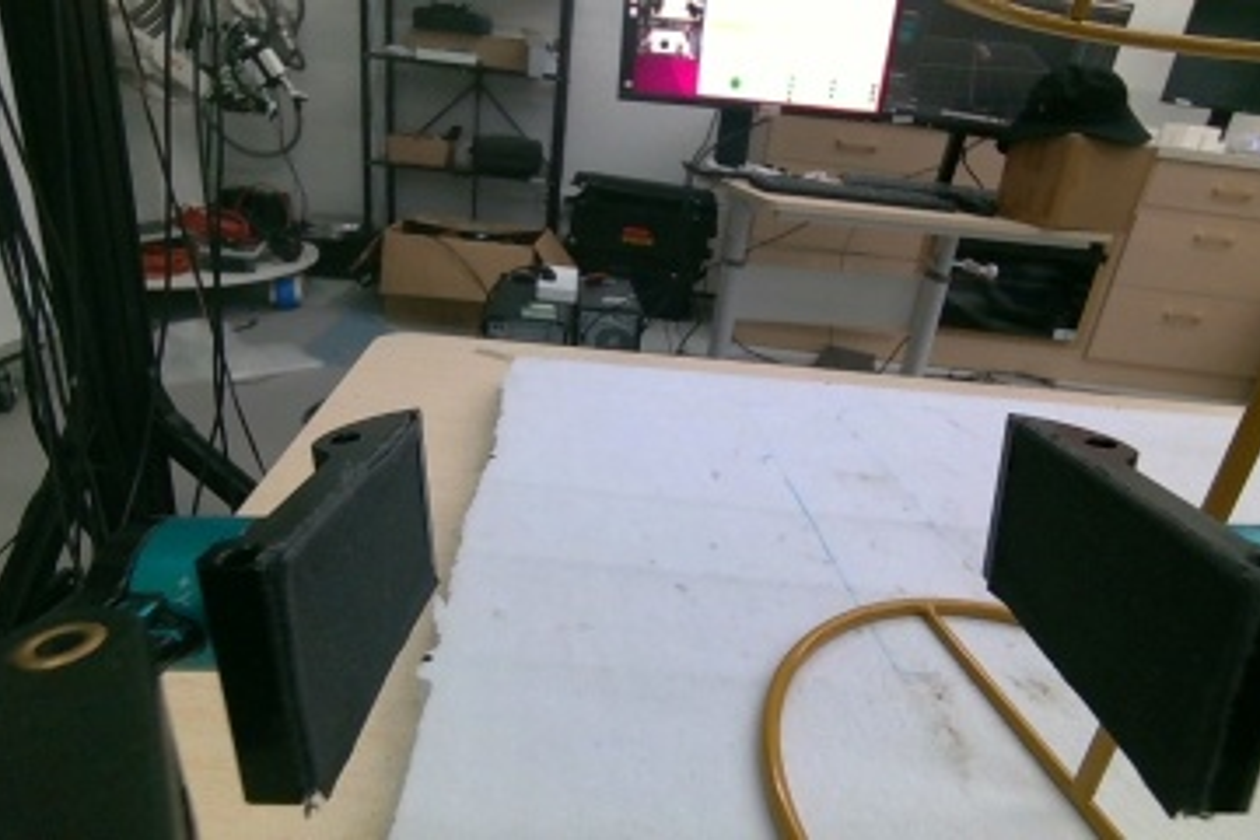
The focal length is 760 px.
1. the cardboard box @ <1072, 176> how wide
approximately 0.17 m
2. What's the range from the camera to the cardboard box @ <1072, 176>?
approximately 1.54 m
3. Work out how far the black cap @ <1076, 96> is from the cardboard box @ <1072, 176>.
approximately 0.17 m
4. Estimate the physical length of the cardboard box @ <1072, 176> from the picture.
approximately 0.29 m
